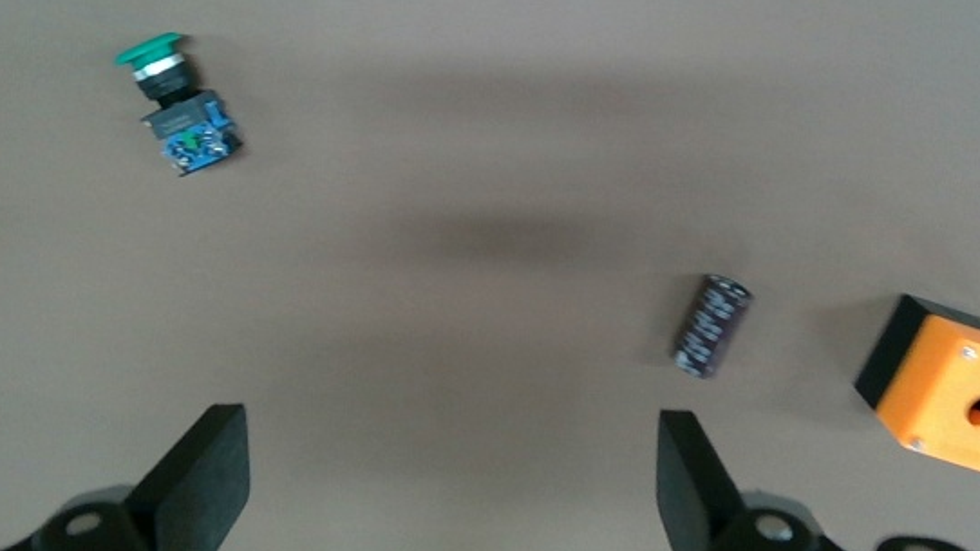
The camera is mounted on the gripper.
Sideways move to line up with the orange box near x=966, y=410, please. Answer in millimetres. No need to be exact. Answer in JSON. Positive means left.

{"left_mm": -290}

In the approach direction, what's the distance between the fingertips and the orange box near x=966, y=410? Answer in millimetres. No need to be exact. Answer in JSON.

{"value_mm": 238}

